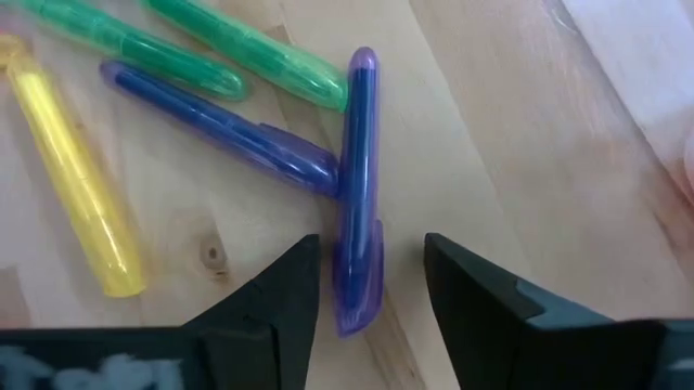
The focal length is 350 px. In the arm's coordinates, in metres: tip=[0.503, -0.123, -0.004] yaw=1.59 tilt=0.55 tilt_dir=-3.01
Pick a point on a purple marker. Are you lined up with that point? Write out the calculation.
Purple marker: at (358, 267)
Spot straight below the gripper: (378, 251)
Error right in the picture: about -0.006 m
Error up in the picture: about -0.004 m
Picture right, in the arm's axes = (cos(yaw), sin(yaw)) = (cos(1.59), sin(1.59)) = (-0.019, 1.000)
Picture up, in the arm's axes = (-sin(yaw), cos(yaw)) = (-1.000, -0.019)
Move = error right * picture right + error up * picture up = -0.006 * (-0.019, 1.000) + (-0.004) * (-1.000, -0.019) = (0.004, -0.006) m
Goal = tip + move = (0.503, -0.123) + (0.004, -0.006) = (0.507, -0.129) m
Distance to move = sqrt(0.004^2 + (-0.006)^2) = 0.007 m
Lined up (within 0.02 m)? 0.007 < 0.02, so yes
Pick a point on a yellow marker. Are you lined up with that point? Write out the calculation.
Yellow marker: at (94, 209)
Spot straight below the gripper: (378, 251)
Error right in the picture: about -0.086 m
Error up in the picture: about 0.013 m
Picture right, in the arm's axes = (cos(yaw), sin(yaw)) = (cos(1.59), sin(1.59)) = (-0.019, 1.000)
Picture up, in the arm's axes = (-sin(yaw), cos(yaw)) = (-1.000, -0.019)
Move = error right * picture right + error up * picture up = -0.086 * (-0.019, 1.000) + 0.013 * (-1.000, -0.019) = (-0.011, -0.086) m
Goal = tip + move = (0.503, -0.123) + (-0.011, -0.086) = (0.492, -0.209) m
Distance to move = sqrt((-0.011)^2 + (-0.086)^2) = 0.087 m
Lined up (within 0.02 m)? 0.087 >= 0.02, so no
